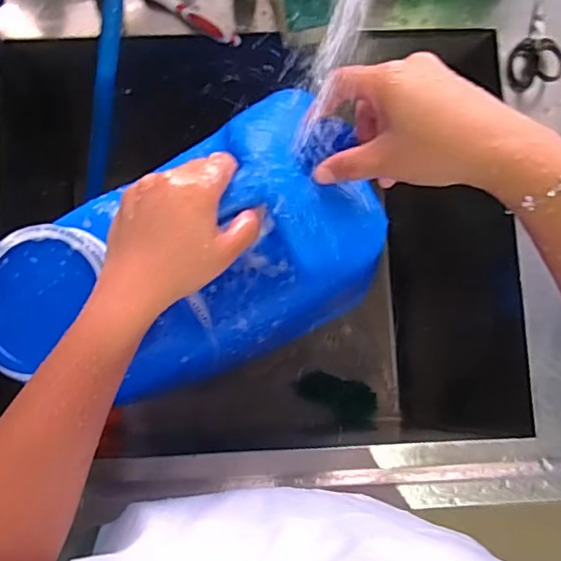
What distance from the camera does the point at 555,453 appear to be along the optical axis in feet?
1.824

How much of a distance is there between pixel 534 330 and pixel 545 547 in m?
0.212

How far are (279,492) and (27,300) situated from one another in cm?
24.6

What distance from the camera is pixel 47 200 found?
56.2cm

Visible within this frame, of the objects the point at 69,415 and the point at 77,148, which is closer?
the point at 69,415

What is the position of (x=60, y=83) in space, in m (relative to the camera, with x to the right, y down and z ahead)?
(-0.226, -0.195, 0.559)

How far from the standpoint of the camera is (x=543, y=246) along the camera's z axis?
1.122ft

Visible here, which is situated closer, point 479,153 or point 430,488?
point 479,153

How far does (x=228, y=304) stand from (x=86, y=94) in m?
0.296

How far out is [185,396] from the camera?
811 millimetres

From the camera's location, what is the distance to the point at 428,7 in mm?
659

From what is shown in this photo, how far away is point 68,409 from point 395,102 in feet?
0.907

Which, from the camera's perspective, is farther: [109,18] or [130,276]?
[109,18]

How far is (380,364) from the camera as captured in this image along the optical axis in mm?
914

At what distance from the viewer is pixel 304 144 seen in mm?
402

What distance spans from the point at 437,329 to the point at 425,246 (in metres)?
0.130

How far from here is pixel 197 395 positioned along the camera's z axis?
0.818 meters

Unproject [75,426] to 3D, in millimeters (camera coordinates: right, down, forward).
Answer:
(-135, 96, 340)

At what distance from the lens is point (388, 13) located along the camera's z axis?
66.2cm

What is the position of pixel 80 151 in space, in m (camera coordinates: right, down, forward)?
(-0.218, -0.135, 0.589)

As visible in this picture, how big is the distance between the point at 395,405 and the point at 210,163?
0.624m
